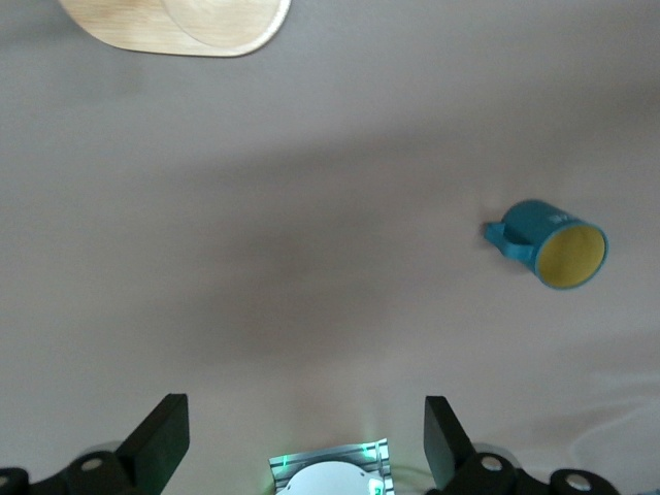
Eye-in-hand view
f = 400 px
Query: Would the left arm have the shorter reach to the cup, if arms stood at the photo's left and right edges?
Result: no
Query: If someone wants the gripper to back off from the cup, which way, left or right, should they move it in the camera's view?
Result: left
